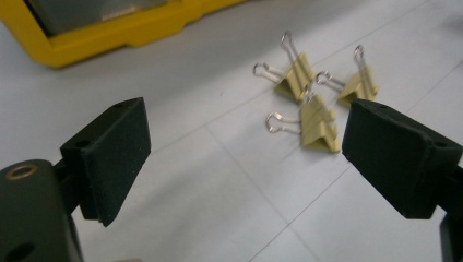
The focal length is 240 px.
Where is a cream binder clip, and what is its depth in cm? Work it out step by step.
Pixel: (317, 131)
Endpoints: (271, 132), (333, 122)
Size in the image = √((333 - 271)² + (132 - 122)²) = 63 px
Physical size ≈ 4.9 cm
Depth = focal length × physical size / size in the image = 240 × 4.9 / 63 = 18.7 cm
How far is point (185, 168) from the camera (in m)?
0.163
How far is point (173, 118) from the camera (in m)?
0.184
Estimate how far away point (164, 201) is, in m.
0.150
